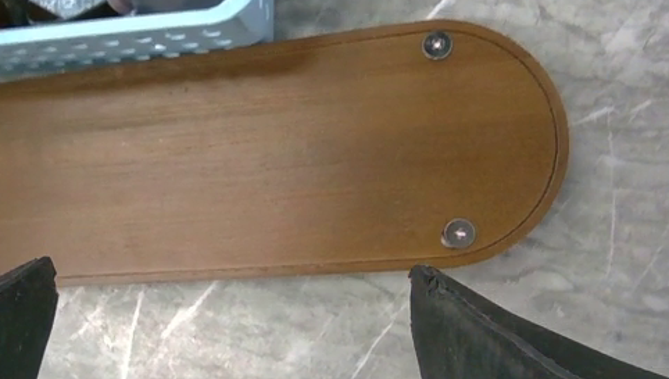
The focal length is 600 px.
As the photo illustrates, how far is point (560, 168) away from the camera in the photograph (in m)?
0.245

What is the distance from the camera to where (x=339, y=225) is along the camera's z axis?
0.254 metres

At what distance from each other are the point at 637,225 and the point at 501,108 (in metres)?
0.077

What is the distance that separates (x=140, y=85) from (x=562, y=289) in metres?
0.205

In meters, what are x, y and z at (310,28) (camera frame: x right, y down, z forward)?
(-0.012, -0.076, 0.286)

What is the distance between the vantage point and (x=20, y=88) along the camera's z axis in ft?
0.903

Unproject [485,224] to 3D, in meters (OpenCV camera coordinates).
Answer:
(0.058, 0.014, 0.247)

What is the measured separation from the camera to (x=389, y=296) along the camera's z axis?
0.909ft

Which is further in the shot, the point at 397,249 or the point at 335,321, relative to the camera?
the point at 335,321

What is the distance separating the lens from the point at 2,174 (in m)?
0.275

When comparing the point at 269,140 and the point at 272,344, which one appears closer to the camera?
the point at 269,140

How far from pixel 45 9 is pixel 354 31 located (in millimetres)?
141

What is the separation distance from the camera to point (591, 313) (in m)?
0.267

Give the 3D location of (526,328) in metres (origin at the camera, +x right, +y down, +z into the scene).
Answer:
(0.031, 0.023, 0.105)

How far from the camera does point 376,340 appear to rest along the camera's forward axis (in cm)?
27.7

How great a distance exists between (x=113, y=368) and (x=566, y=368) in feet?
0.851

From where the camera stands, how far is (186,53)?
0.261 meters

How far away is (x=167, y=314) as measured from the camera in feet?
0.949

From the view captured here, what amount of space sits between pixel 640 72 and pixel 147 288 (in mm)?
240

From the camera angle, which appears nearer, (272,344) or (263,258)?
(263,258)

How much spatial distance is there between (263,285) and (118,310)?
0.252ft
